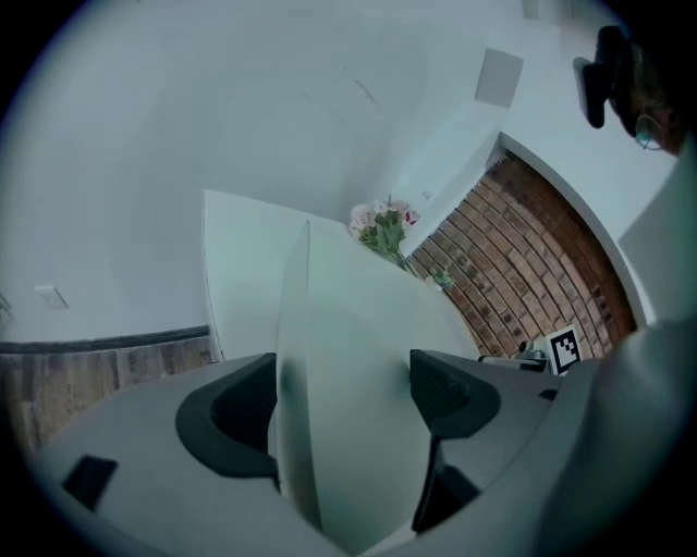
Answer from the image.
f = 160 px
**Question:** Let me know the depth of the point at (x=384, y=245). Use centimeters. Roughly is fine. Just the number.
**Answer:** 43

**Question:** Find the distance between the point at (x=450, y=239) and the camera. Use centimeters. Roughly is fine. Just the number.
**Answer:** 69

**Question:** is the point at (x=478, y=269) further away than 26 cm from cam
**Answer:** yes

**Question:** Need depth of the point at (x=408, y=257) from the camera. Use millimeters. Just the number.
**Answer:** 825

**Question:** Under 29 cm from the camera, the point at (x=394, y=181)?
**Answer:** no

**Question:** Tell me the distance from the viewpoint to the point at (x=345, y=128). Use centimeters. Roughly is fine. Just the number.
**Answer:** 32

